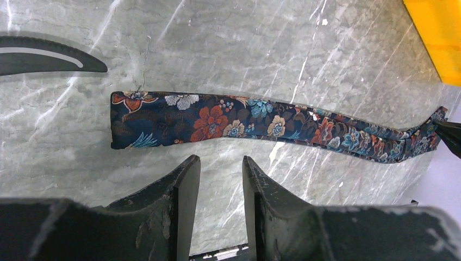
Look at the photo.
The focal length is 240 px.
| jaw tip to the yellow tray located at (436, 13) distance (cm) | 32.2 |
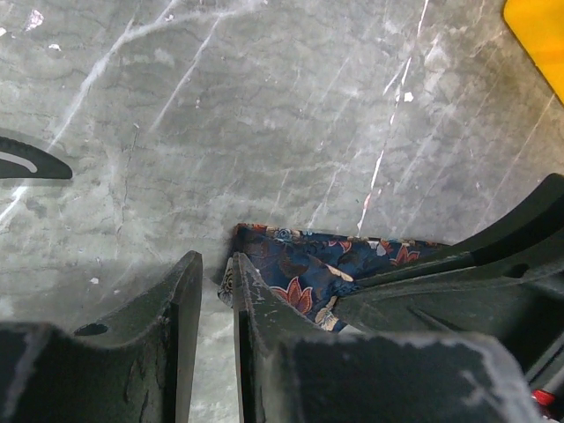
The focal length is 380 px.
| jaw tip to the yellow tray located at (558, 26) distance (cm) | 27.4 |
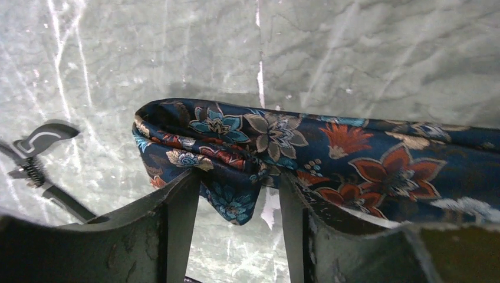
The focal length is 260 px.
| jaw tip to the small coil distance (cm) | 25.9 |
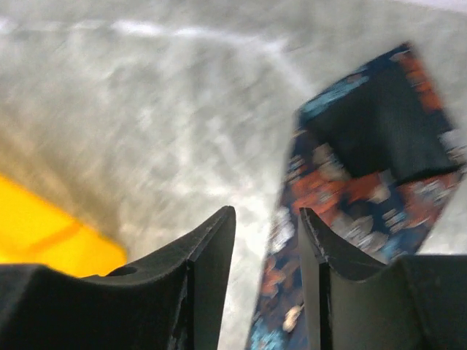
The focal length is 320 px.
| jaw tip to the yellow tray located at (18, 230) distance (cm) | 16.3 |
